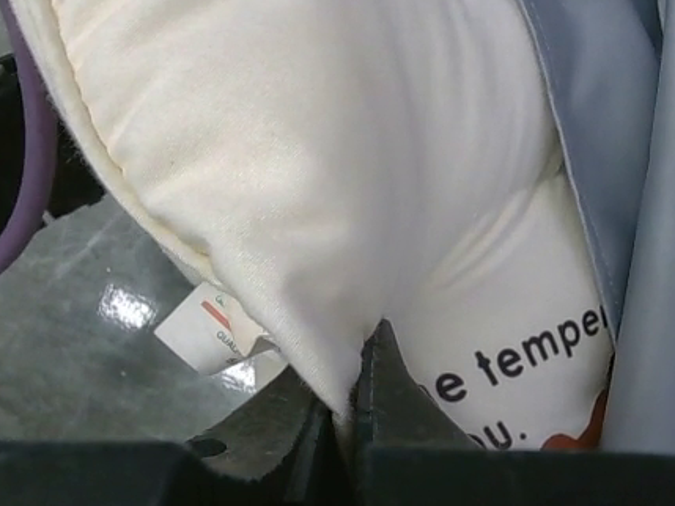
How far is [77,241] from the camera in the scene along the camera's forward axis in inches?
17.08

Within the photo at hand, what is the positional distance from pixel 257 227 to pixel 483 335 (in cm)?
8.7

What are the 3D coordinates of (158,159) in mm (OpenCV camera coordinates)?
(-33, -17, 117)

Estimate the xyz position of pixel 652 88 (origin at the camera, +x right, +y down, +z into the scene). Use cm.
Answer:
(11.4, -5.9, 21.5)

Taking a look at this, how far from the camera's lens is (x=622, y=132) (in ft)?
0.678

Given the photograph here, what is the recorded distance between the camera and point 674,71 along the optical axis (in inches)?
8.35

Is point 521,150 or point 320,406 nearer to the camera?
point 320,406

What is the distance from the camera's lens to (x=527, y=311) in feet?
0.587

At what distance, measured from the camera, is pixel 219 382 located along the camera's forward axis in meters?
0.413

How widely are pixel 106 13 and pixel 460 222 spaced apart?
0.099m

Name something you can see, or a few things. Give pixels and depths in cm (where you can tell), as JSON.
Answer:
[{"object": "pillow", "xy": [317, 118], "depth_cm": 12.2}, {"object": "small white tag", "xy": [216, 329]}]

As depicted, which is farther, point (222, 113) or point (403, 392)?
point (222, 113)

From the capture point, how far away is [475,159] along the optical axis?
0.169 meters

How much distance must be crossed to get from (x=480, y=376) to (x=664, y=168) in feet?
0.329

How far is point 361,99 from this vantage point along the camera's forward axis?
132 mm

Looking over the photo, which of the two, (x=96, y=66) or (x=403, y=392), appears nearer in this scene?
(x=403, y=392)

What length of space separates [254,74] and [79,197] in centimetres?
16.3

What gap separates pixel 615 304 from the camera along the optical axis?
0.194 m
